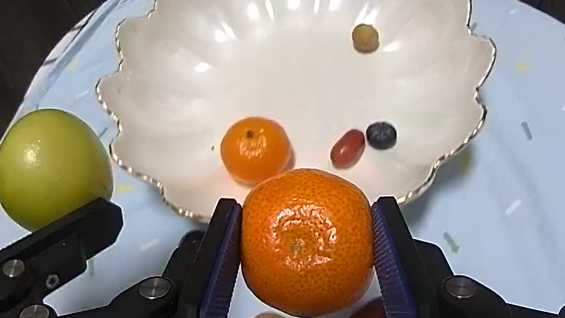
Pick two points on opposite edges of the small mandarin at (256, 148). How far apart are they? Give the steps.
Real size: about 4.8 cm
Edge pixels: (223, 164), (287, 134)
Apparent size = sqrt((287 - 223)^2 + (164 - 134)^2) = 71 px
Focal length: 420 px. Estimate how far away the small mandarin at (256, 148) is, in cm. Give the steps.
Depth = focal length * real size / apparent size = 420 * 4.8 / 71 = 28.4 cm
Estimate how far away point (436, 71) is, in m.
0.310
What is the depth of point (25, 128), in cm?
12.4
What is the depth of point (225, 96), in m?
0.344
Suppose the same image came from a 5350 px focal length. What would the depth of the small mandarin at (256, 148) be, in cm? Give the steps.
Depth = focal length * real size / apparent size = 5350 * 4.8 / 71 = 361.7 cm
